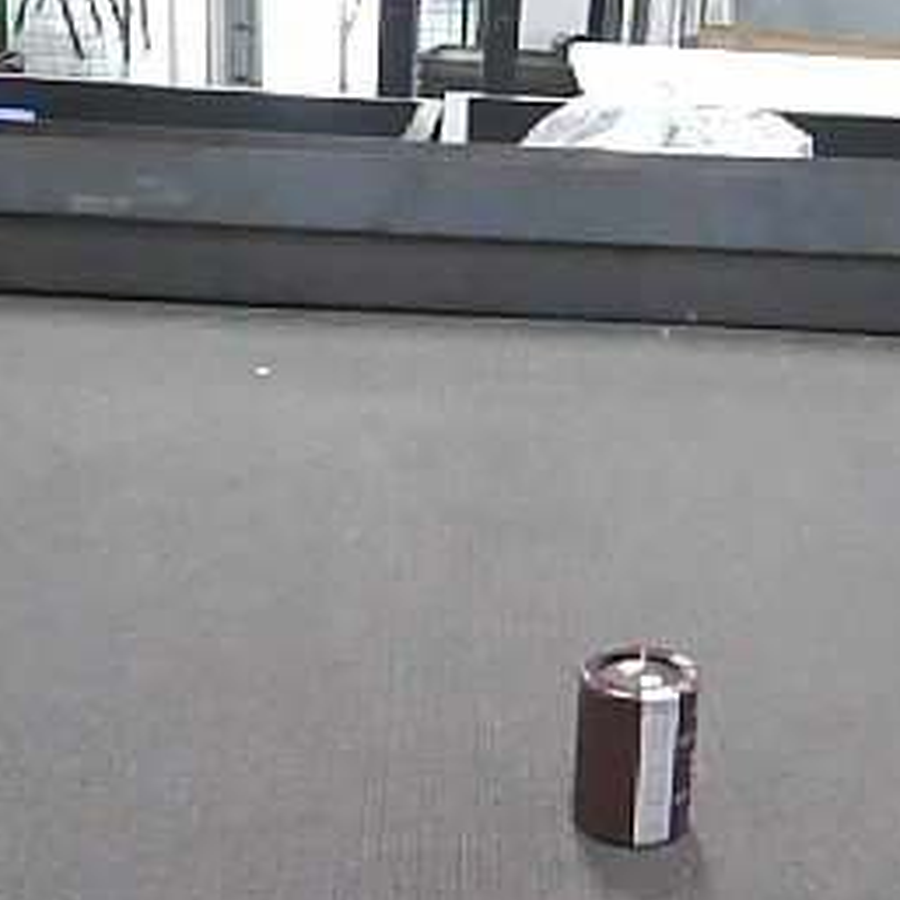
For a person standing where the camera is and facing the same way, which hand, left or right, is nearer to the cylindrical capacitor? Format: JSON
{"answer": "right"}

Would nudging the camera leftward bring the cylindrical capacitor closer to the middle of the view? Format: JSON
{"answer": "no"}

